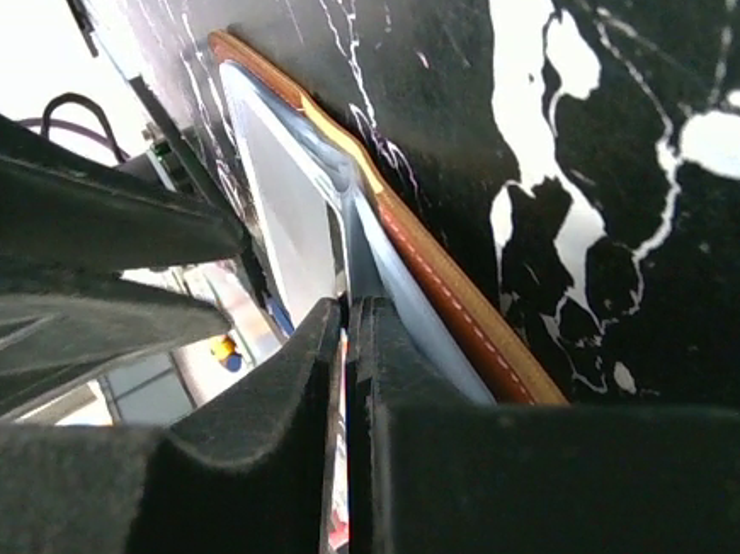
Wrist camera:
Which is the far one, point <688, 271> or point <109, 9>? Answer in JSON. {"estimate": "point <109, 9>"}
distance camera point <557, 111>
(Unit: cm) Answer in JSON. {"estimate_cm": 7.2}
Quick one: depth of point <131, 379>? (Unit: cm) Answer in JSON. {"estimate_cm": 244.9}
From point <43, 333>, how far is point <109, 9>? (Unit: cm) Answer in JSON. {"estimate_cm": 31.8}
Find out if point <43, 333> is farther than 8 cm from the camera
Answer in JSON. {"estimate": true}
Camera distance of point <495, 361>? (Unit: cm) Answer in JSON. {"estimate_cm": 10.4}
